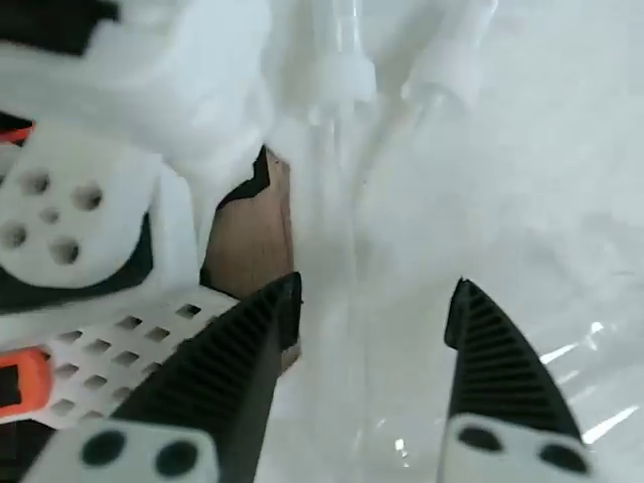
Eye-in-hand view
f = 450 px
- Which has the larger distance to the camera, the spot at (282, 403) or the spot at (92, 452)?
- The spot at (282, 403).
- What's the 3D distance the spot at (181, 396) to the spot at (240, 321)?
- Around 3 centimeters.
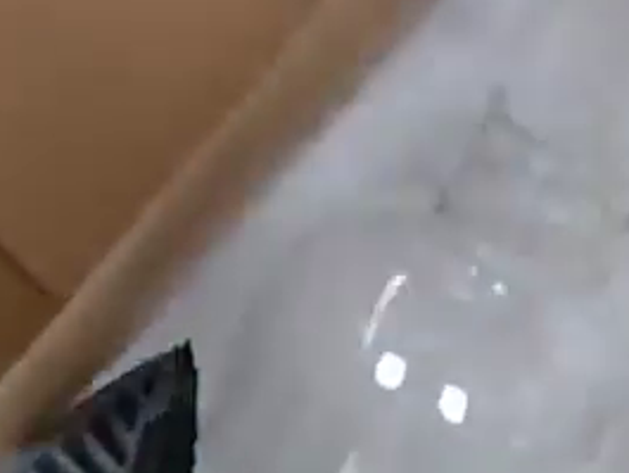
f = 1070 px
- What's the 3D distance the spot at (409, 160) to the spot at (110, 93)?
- Around 4 centimeters.
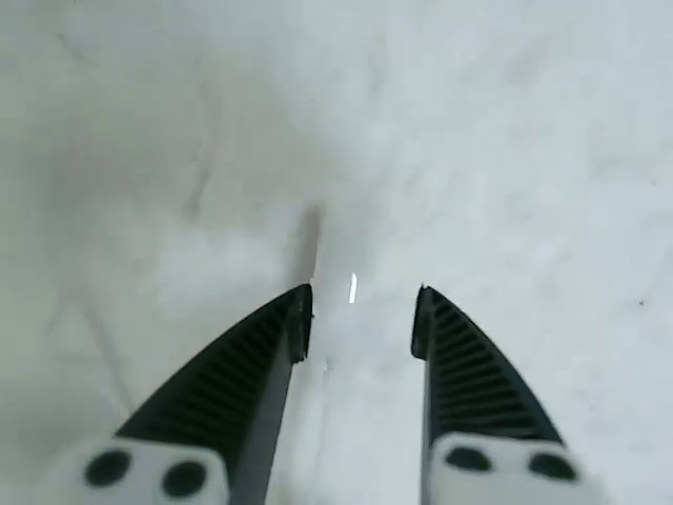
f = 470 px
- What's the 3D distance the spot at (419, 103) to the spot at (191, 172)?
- Around 6 centimeters.
